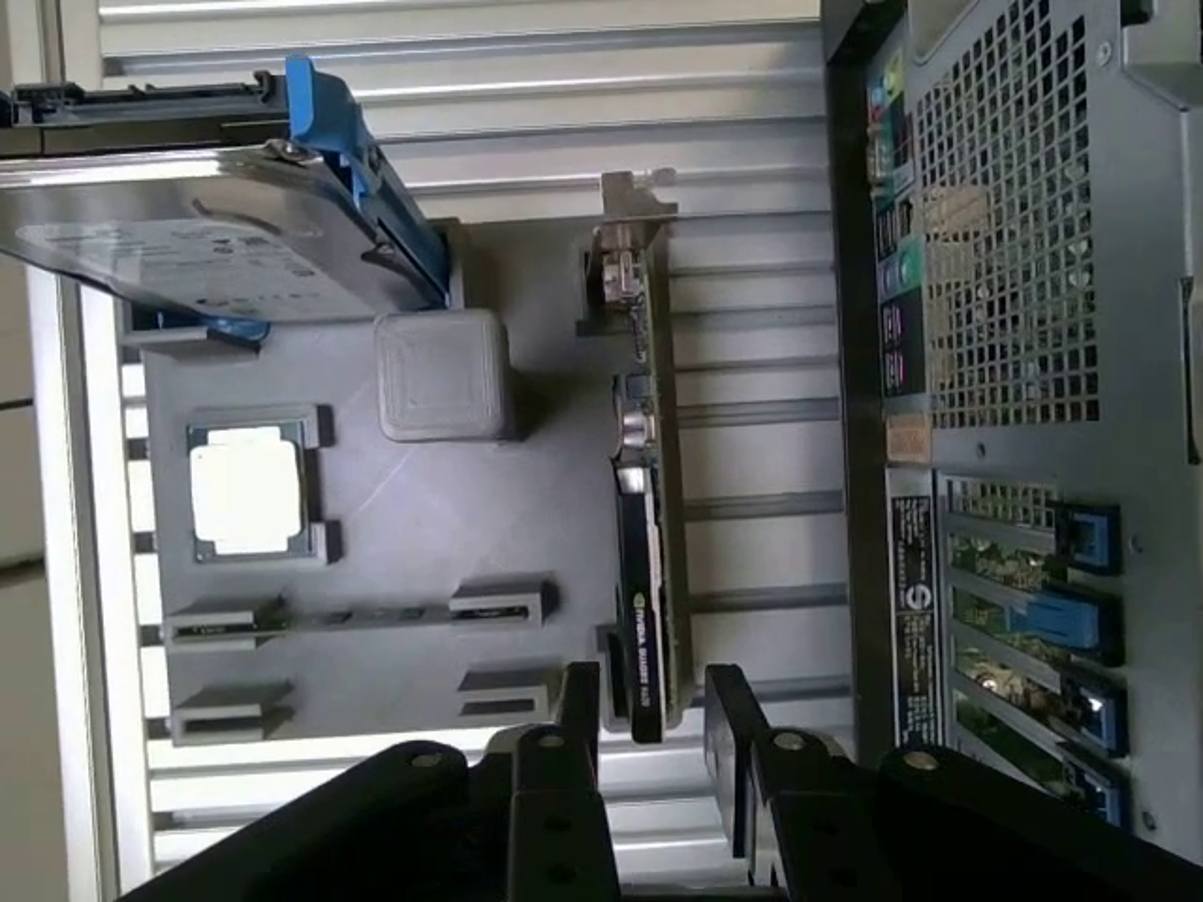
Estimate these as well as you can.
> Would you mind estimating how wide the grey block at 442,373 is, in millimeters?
about 29 mm
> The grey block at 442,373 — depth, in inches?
about 6.5 in
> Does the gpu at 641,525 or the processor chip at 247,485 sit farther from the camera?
the processor chip
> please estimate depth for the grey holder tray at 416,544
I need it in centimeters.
about 30.4 cm
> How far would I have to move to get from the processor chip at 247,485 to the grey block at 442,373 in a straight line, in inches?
about 6.4 in
